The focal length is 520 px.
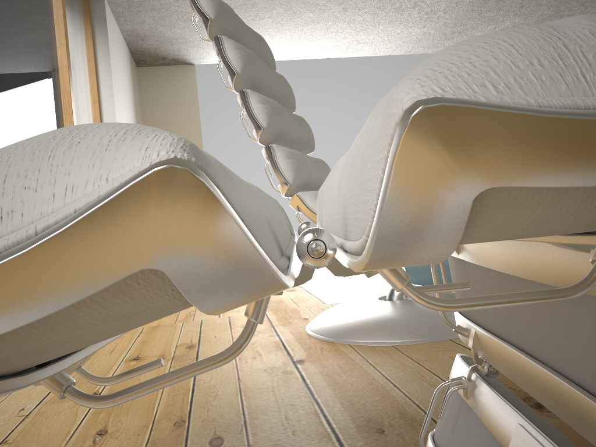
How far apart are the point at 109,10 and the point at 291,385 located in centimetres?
470

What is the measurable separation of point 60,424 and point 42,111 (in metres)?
2.45

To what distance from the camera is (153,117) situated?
6.69 m

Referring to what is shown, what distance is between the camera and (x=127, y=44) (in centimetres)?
584

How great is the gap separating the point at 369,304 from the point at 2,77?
6.64 feet

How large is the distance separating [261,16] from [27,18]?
9.72 feet

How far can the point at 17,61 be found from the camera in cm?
260

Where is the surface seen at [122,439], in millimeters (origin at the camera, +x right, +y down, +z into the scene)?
(-284, 374, 835)

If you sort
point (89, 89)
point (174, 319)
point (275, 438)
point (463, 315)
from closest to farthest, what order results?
point (463, 315) → point (275, 438) → point (174, 319) → point (89, 89)

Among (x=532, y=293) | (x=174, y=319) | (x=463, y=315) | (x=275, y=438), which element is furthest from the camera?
(x=174, y=319)

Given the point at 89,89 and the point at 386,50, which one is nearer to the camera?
the point at 89,89

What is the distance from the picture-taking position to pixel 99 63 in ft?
15.0

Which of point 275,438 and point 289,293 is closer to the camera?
point 275,438

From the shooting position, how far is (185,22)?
17.6 ft

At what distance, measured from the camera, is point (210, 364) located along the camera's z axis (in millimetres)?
219

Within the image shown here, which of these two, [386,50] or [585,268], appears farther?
[386,50]

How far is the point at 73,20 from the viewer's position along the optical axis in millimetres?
3963

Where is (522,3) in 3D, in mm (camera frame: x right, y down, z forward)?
(2530, -2297, 5803)

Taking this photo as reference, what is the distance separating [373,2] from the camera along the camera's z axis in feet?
17.5

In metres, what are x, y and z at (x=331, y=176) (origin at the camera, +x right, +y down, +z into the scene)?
(0.03, -0.03, 0.45)

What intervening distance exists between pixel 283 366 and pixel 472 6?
18.5 ft

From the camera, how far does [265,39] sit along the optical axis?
611 cm

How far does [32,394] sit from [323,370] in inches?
25.2
